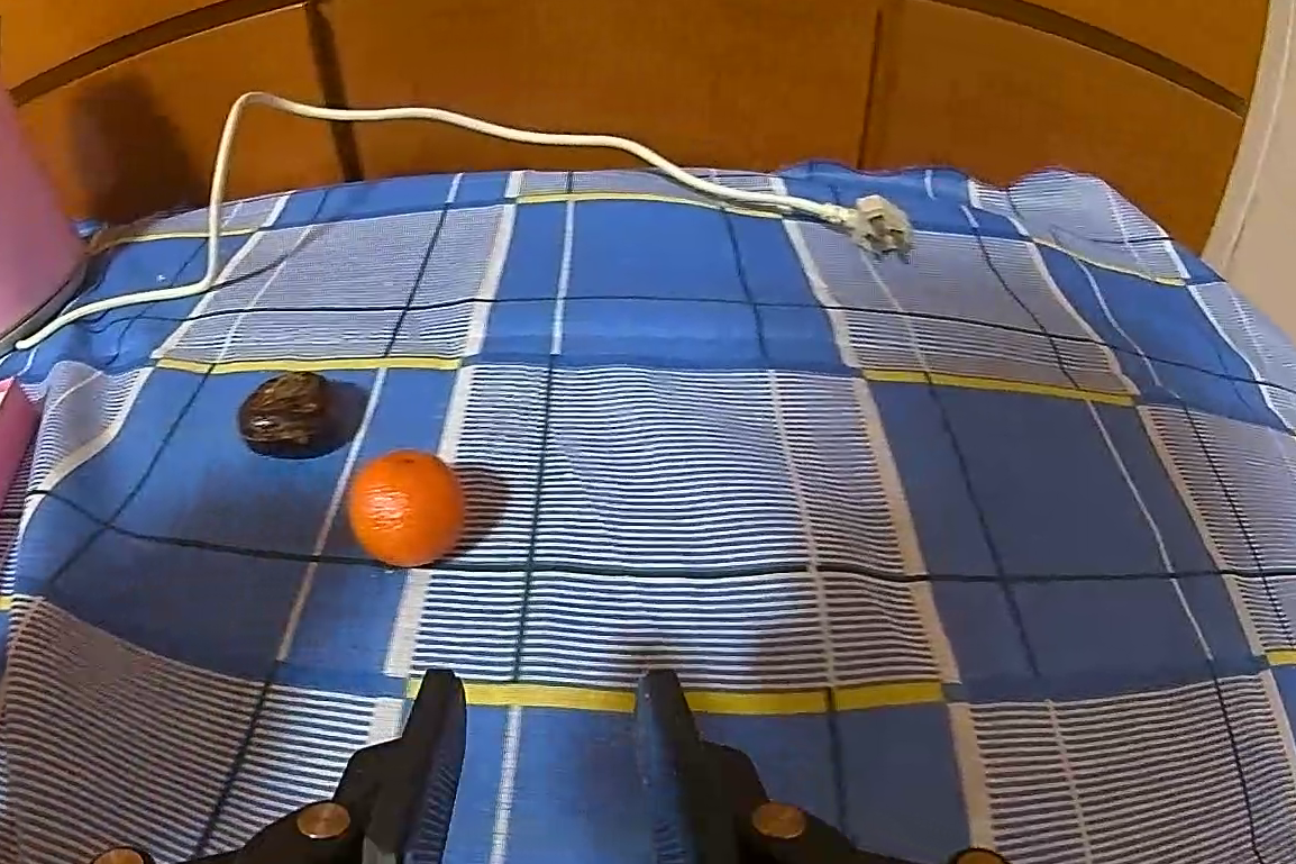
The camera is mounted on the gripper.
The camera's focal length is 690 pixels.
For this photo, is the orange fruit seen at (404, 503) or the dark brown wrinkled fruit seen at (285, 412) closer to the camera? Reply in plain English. Weighing the orange fruit seen at (404, 503) against the dark brown wrinkled fruit seen at (285, 412) for camera distance, the nearer is the orange fruit.
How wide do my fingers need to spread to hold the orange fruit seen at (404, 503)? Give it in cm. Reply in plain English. The width of the orange fruit seen at (404, 503) is 3.9 centimetres.
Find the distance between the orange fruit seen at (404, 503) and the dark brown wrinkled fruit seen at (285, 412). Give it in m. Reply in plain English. The 3D distance between the orange fruit seen at (404, 503) and the dark brown wrinkled fruit seen at (285, 412) comes to 0.085 metres.
